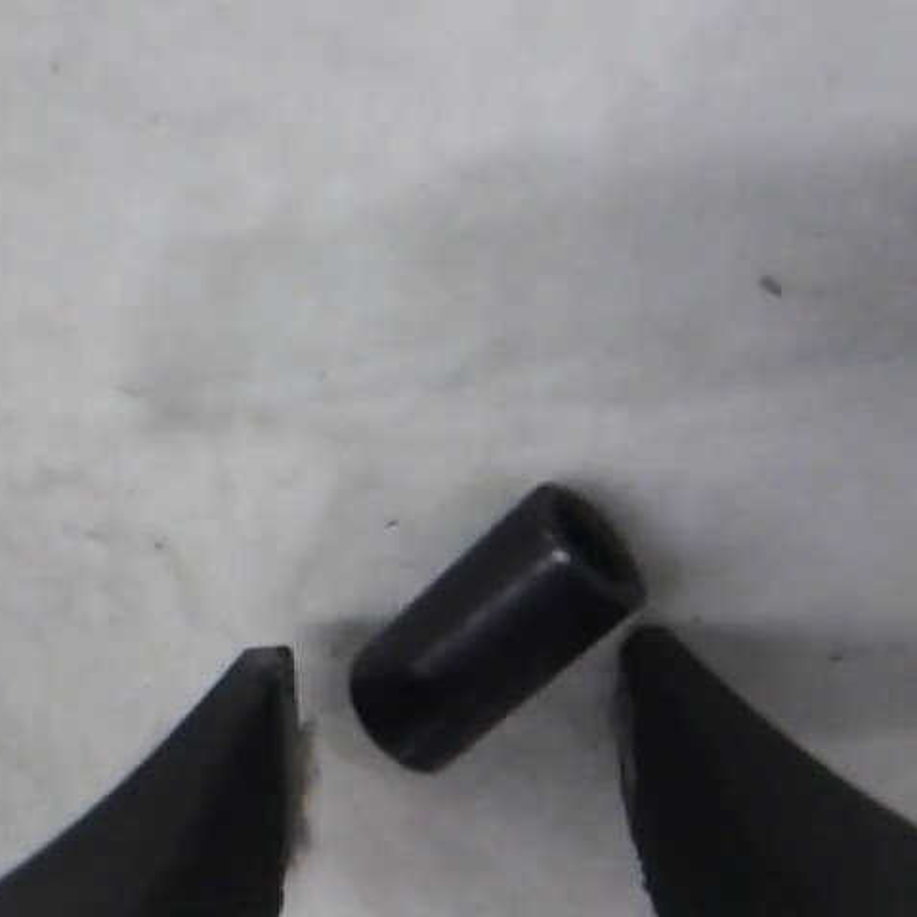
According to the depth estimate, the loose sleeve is 10.4 centimetres from the camera.
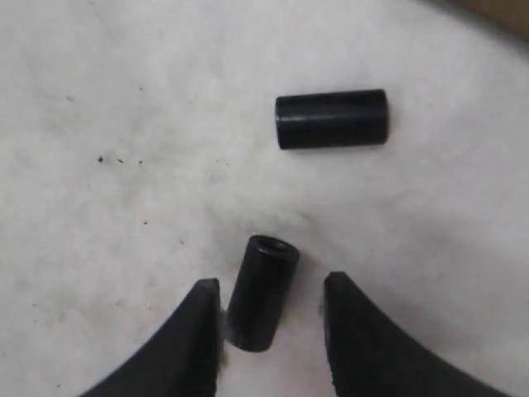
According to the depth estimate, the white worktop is 13.5 centimetres from the camera.
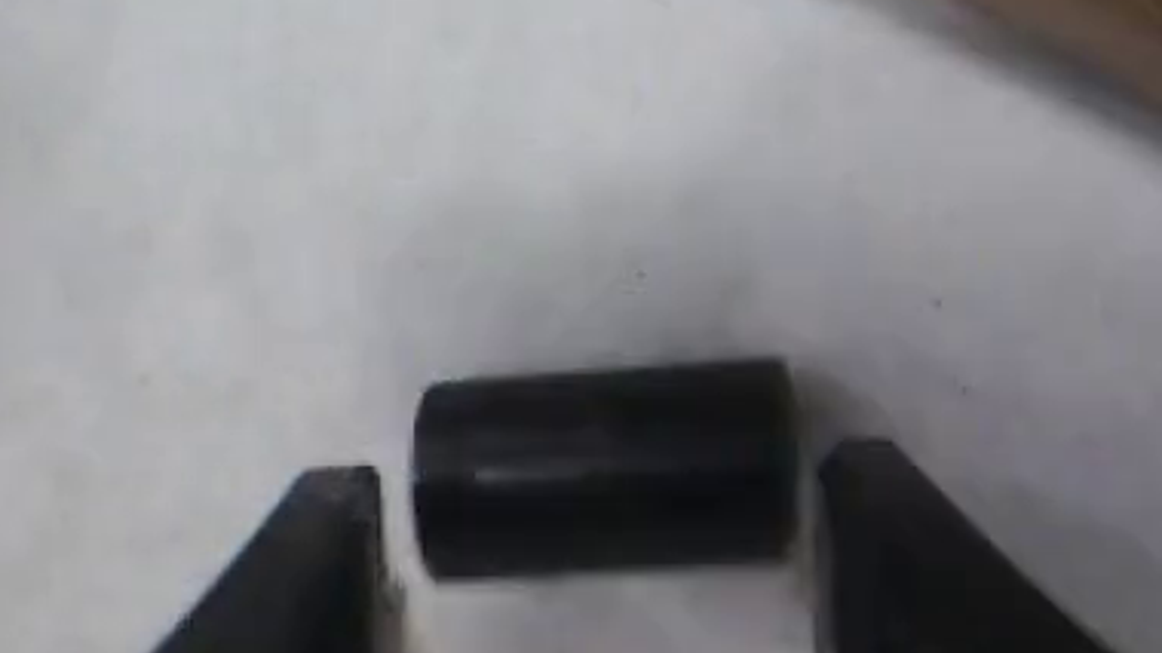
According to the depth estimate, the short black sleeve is 12.6 centimetres from the camera.
